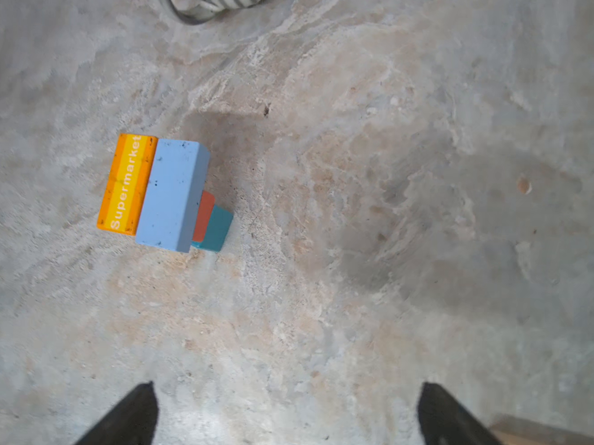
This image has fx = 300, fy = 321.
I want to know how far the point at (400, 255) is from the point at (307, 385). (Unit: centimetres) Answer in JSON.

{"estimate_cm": 9.9}

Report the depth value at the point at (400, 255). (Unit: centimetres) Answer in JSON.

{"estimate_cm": 19.7}

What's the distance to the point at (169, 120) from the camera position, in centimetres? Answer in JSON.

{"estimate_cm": 25.5}

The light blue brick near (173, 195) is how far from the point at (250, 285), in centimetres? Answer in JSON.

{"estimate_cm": 8.1}

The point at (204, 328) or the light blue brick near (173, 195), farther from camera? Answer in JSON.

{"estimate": "point at (204, 328)"}

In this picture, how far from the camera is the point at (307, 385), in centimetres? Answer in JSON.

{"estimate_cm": 19.6}

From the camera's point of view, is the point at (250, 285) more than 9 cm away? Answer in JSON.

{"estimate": true}

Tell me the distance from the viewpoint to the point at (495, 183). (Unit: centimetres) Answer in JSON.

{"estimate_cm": 19.3}

